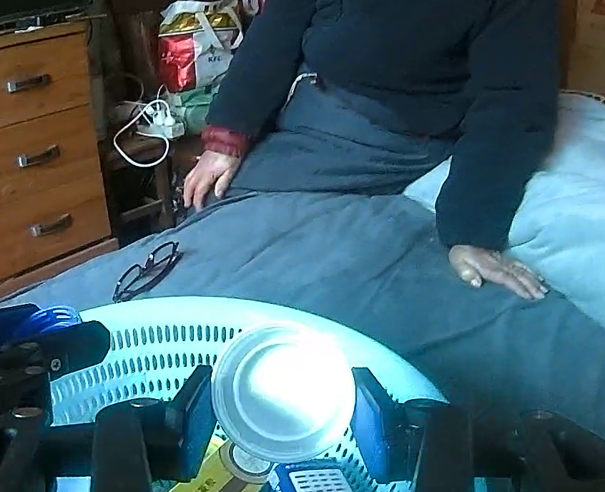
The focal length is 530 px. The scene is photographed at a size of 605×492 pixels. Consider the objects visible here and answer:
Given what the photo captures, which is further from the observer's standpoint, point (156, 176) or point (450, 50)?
point (156, 176)

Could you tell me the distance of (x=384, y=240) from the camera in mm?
857

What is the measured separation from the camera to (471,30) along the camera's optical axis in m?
0.756

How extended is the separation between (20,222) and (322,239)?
995 mm

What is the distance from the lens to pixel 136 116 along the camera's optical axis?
5.444ft

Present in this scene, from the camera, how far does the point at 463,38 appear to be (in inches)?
30.29

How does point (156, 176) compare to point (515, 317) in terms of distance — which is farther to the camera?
point (156, 176)

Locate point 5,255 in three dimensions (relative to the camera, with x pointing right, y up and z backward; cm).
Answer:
(-87.0, -3.3, -139.1)

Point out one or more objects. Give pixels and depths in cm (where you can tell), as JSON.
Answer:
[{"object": "small round lid", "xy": [247, 463]}, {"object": "white cap", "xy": [283, 403], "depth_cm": 11.8}, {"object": "basket", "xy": [164, 355]}]

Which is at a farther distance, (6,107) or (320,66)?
(6,107)

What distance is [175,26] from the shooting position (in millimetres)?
1669

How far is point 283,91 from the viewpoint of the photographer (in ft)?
3.269

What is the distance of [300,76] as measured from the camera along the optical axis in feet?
3.266

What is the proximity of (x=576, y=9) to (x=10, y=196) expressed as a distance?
191.1 cm

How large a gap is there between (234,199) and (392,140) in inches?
12.23

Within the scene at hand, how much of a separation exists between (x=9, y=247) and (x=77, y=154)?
0.342m

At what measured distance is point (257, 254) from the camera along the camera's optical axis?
2.722 feet

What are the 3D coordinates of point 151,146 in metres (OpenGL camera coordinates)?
(-0.479, 0.315, -1.633)
